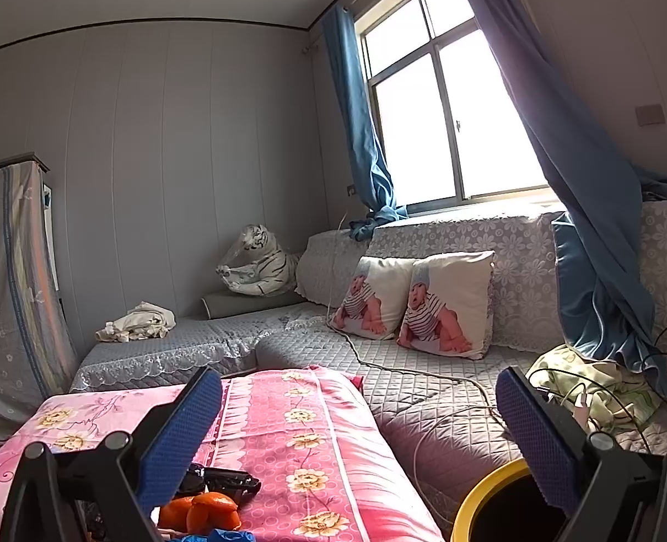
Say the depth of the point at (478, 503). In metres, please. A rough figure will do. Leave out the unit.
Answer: 0.3
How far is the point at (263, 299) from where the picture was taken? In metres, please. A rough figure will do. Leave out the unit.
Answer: 2.3
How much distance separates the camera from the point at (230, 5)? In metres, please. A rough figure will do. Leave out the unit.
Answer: 2.1
